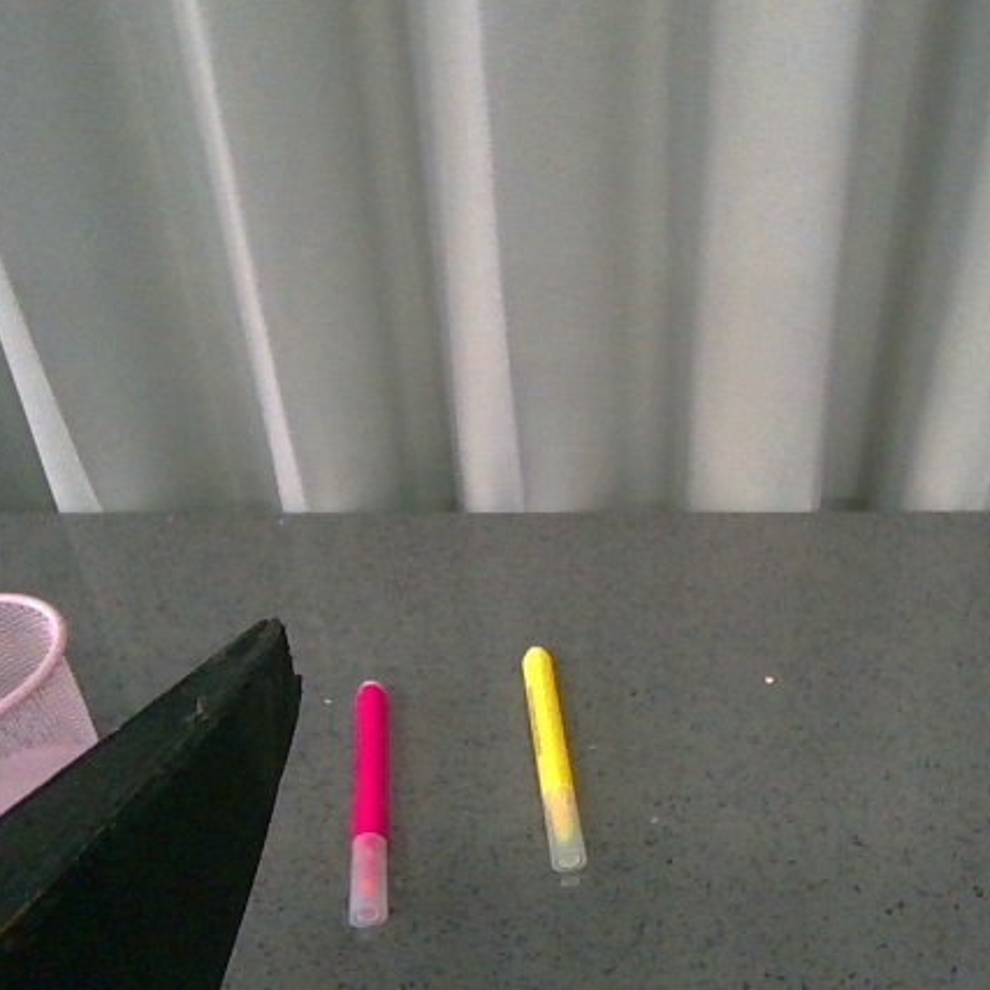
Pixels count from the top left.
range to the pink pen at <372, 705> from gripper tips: 41 centimeters.
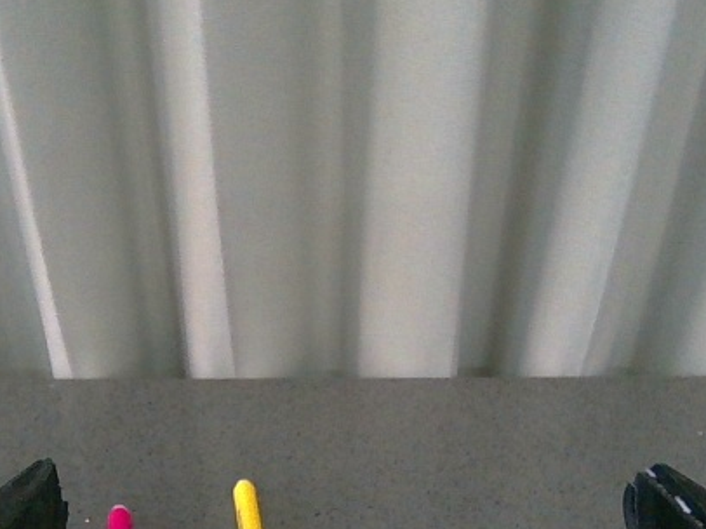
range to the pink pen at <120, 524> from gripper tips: 41 centimeters.
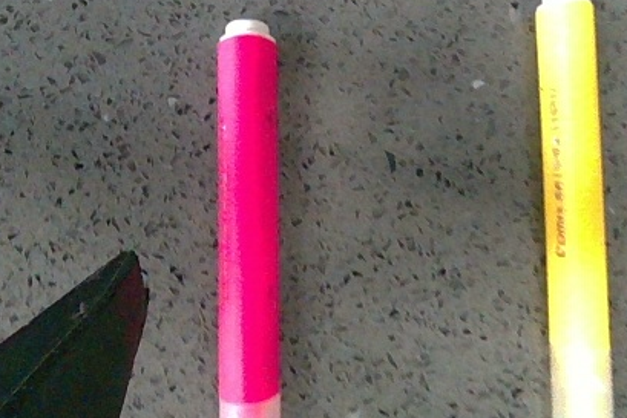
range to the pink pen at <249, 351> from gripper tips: 6 centimeters.
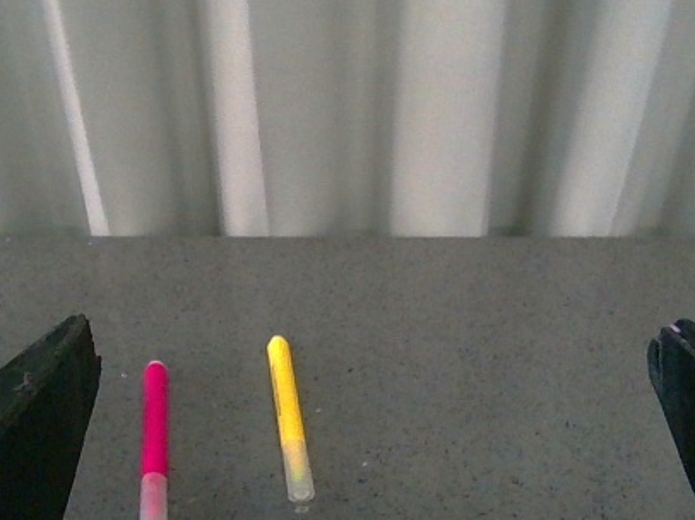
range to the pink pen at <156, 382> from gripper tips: 41 centimeters.
